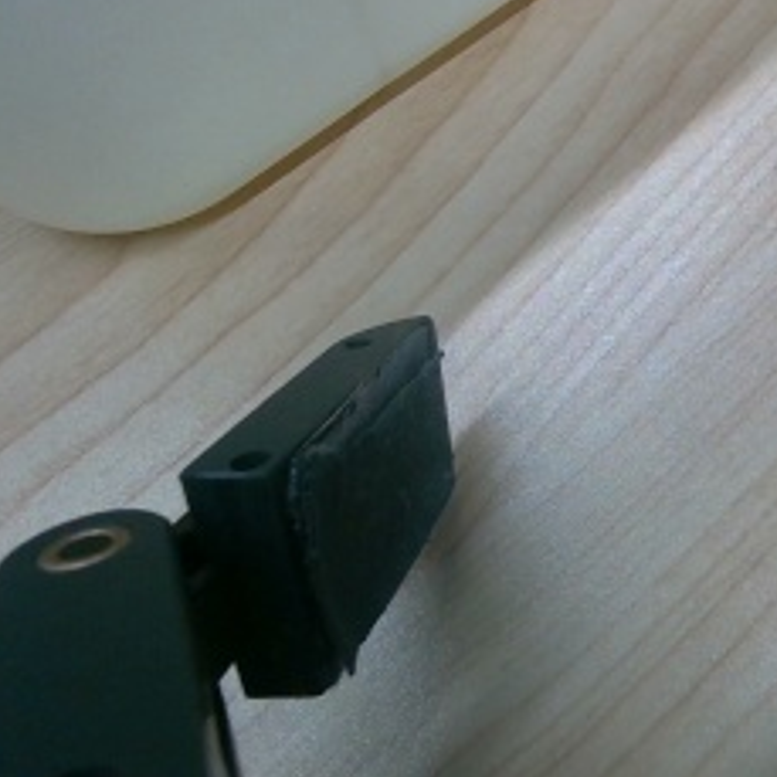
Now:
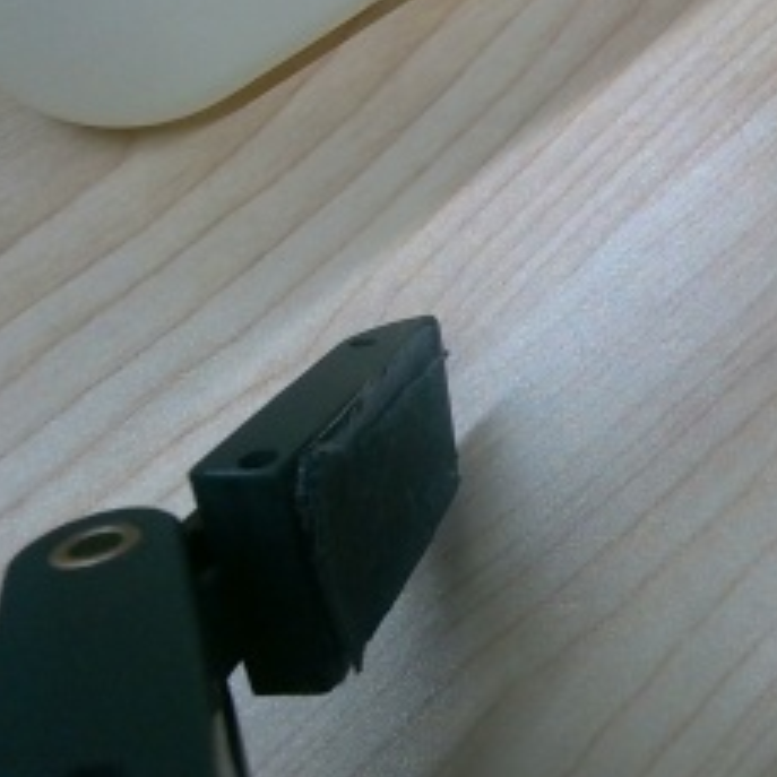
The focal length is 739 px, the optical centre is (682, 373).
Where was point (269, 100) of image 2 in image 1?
[273, 195]
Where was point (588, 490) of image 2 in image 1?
[636, 653]
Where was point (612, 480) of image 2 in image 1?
[662, 641]
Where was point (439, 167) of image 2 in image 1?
[460, 274]
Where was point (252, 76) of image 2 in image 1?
[254, 172]
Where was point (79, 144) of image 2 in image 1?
[67, 248]
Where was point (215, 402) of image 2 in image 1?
hidden
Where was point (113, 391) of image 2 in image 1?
hidden
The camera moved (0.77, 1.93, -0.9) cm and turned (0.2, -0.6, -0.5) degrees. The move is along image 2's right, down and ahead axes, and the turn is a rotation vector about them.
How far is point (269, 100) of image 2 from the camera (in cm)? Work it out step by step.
Same point in image 1: (273, 195)
Lens distortion: small
With the camera's turn undone = (273, 195) rotated by (-0.2, 0.6, 0.5) degrees = (285, 195)
Parallax in y = 195 - 100 = 95 px
Pixels from centre = 195 - 373 = -178 px
Depth = (focal length × move down - pixels from centre × move ahead) / parallax = (739 × 1.93 - (-178) × (-0.9)) / 95 = (1426.27 - 160.2) / 95 = 1266.07 / 95 = 13.3 cm
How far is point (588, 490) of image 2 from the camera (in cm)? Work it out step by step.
Same point in image 1: (636, 653)
Lens distortion: small
With the camera's turn undone = (636, 653) rotated by (-0.2, 0.6, 0.5) degrees = (641, 655)
Parallax in y = 655 - 490 = 165 px
Pixels from centre = 655 - 373 = 282 px
Depth = (focal length × move down - pixels from centre × move ahead) / parallax = (739 × 1.93 - 282 × (-0.9)) / 165 = (1426.27 - (-253.8)) / 165 = 1680.07 / 165 = 10.2 cm
